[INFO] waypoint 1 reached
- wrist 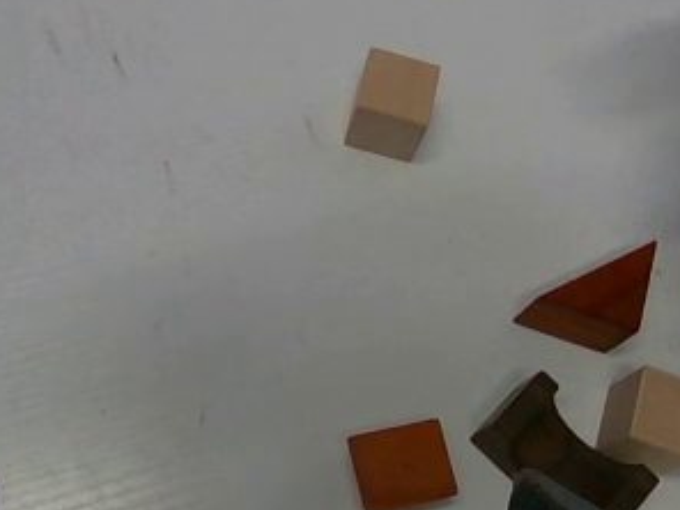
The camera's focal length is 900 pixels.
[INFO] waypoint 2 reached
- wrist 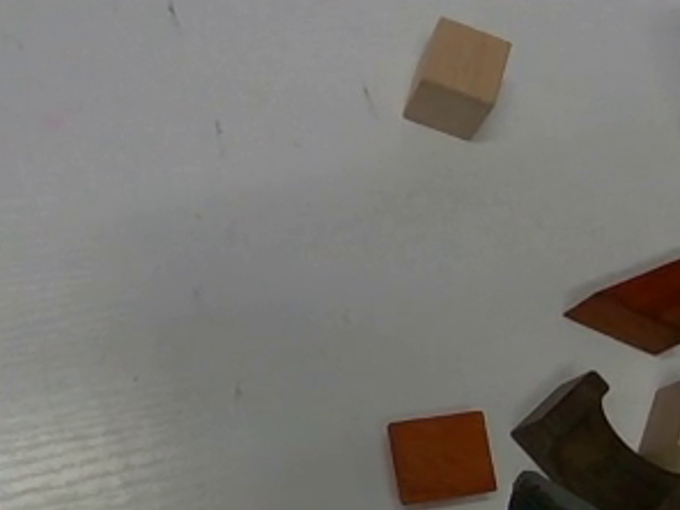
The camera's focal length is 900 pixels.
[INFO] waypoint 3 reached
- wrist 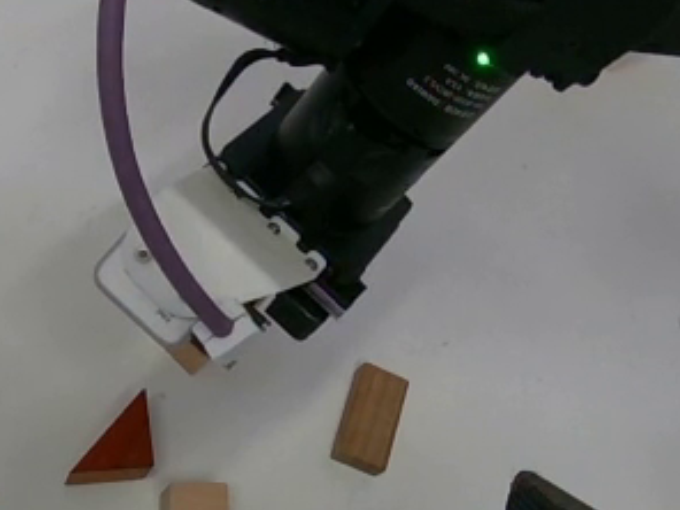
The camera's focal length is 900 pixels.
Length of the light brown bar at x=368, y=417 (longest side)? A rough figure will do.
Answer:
0.06 m
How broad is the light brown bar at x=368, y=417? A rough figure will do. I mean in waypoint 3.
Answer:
0.03 m
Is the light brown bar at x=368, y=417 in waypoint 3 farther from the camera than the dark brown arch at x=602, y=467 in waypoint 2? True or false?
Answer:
true
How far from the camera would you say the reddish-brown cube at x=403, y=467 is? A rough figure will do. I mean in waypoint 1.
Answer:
0.33 m
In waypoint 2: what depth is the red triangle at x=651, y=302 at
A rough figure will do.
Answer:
0.33 m
